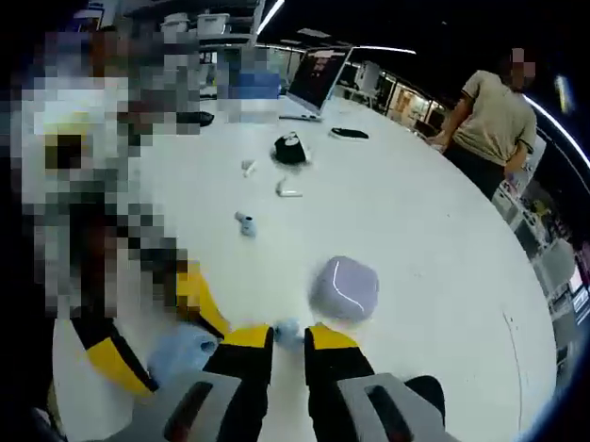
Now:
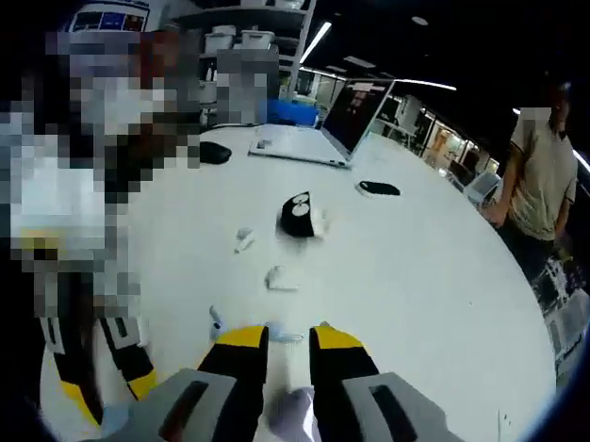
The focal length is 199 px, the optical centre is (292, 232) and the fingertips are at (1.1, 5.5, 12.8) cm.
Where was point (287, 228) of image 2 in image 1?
[283, 159]
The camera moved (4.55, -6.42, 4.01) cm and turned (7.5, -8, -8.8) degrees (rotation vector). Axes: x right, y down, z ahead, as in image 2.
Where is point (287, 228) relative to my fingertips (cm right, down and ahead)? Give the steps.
Same point in image 1: (283, 159)
Lens distortion: too large to triangulate
Depth by eye: about 25.3 cm
Right of the camera = (x - centre x) * depth / focal length = (287 - 292) * 25.3 / 199 = -0.6 cm
Down from the camera = (y - centre y) * depth / focal length = (228 - 232) * 25.3 / 199 = -0.5 cm
Offset = (right, down, depth) - fingertips = (-0.6, -0.5, 25.3) - (1.1, 5.5, 12.8) = (-1.7, -6.0, 12.5) cm
If I closed now, would that point be between the fingertips? no
